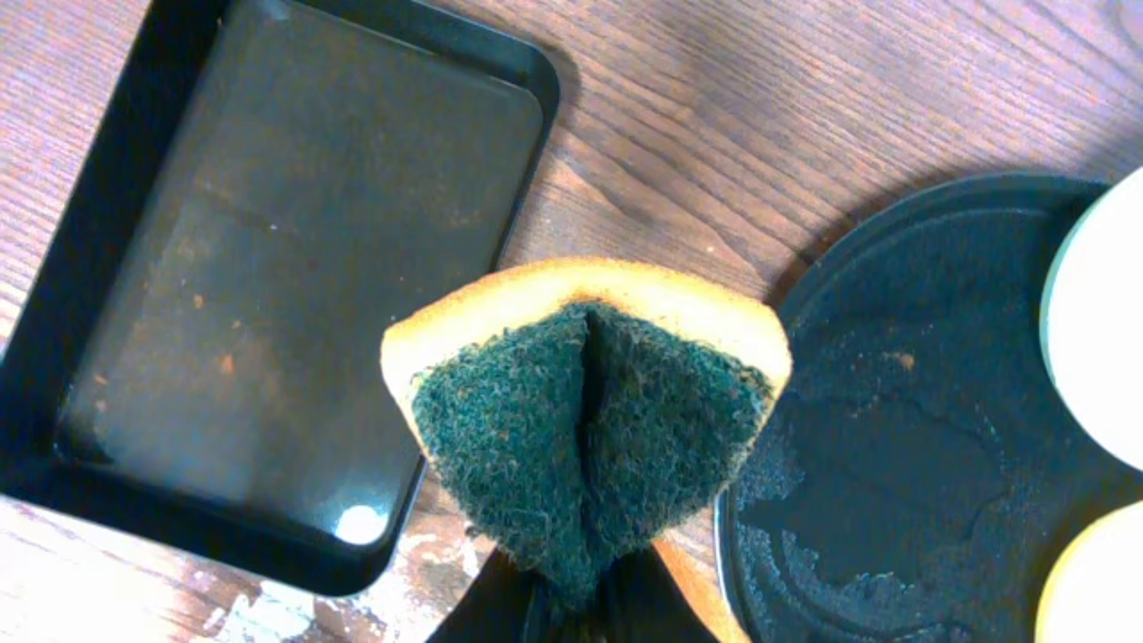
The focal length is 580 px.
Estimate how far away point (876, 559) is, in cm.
31.3
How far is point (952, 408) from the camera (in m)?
0.32
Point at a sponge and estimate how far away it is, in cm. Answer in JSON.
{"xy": [590, 374], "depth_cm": 7.2}
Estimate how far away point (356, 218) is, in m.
0.30
